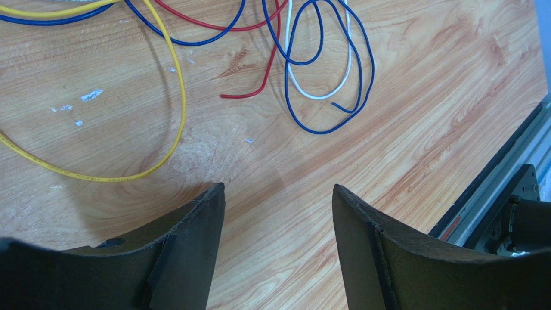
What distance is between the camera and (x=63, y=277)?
0.139ft

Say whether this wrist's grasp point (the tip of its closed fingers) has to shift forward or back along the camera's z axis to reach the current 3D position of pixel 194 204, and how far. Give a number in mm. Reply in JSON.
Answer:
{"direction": "back", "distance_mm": 39}

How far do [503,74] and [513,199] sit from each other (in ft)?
0.522

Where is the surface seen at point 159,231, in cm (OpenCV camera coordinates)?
(-3.6, 2.2, 8.3)

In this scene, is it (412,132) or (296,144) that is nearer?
(296,144)

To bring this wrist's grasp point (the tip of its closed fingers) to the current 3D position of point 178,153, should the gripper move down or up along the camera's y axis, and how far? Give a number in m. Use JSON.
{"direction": "up", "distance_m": 0.021}

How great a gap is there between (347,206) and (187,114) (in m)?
0.092

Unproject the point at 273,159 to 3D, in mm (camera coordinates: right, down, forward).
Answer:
(-4, 1, 173)

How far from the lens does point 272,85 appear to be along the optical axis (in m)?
0.172

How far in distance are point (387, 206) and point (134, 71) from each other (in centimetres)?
20.5

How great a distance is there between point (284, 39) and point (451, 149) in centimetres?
21.8

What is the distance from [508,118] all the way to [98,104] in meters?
0.456

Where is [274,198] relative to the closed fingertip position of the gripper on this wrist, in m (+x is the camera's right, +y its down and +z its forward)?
(-0.002, 0.006, 0.025)

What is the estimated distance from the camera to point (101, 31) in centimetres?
12.4

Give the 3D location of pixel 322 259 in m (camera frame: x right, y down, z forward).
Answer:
(0.030, 0.071, 0.195)

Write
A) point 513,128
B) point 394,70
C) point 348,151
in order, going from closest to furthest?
point 348,151 < point 394,70 < point 513,128

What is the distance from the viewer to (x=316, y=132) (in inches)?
7.42

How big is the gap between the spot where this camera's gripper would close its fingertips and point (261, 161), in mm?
27

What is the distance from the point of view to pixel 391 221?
95mm

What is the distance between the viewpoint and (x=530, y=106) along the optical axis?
409 millimetres

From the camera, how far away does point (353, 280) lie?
10.5 centimetres

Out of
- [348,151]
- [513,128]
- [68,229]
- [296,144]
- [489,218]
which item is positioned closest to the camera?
[68,229]

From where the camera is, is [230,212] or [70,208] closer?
[70,208]

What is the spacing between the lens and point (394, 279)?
0.068 meters

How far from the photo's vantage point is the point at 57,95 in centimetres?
11.6

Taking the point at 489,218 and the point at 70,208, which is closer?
the point at 70,208

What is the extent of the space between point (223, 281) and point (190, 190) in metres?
0.055
